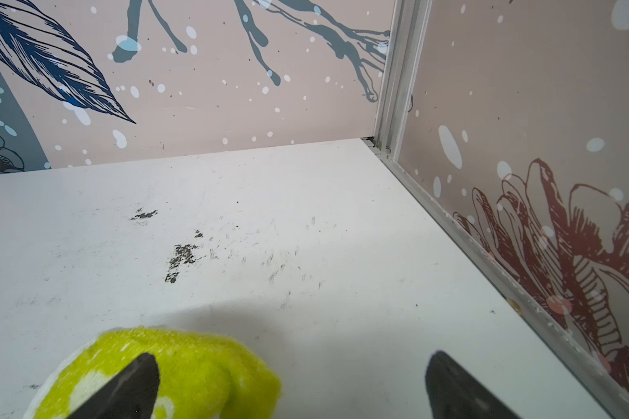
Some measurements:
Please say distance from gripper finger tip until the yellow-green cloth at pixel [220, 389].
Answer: 50 mm
